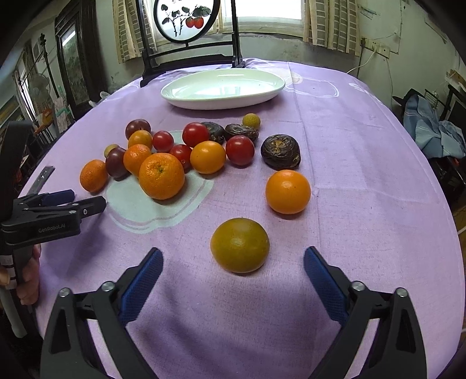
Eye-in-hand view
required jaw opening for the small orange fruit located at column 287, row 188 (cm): 3.8
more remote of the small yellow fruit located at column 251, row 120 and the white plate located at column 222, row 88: white plate
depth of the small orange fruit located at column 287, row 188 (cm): 13.4
